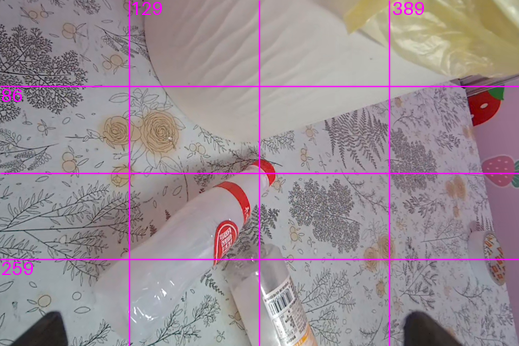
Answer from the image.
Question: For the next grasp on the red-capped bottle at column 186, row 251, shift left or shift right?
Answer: left

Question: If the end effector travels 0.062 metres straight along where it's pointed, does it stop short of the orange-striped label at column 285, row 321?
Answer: yep

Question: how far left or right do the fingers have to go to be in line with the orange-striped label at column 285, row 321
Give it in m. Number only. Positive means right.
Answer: +0.044

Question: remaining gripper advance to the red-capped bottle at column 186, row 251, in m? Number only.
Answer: 0.142

